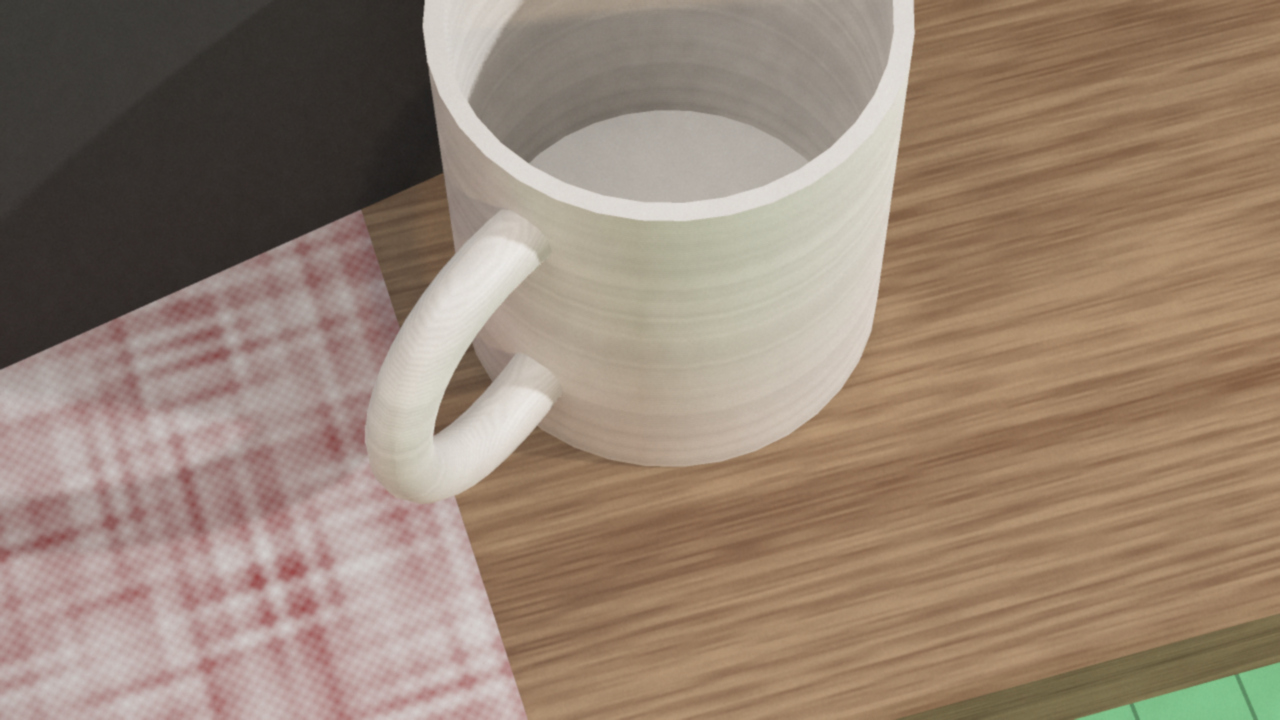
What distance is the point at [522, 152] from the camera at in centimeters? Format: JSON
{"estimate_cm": 44.4}

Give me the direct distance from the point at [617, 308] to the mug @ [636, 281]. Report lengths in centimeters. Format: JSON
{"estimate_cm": 0.9}

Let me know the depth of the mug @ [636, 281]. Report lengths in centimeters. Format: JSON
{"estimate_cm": 37.1}

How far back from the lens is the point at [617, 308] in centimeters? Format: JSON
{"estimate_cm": 37.9}

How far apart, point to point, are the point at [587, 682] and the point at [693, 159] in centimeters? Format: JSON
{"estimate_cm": 9.9}

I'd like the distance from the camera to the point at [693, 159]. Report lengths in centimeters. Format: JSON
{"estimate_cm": 44.8}

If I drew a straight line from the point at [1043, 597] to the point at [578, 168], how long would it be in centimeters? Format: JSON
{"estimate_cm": 11.2}

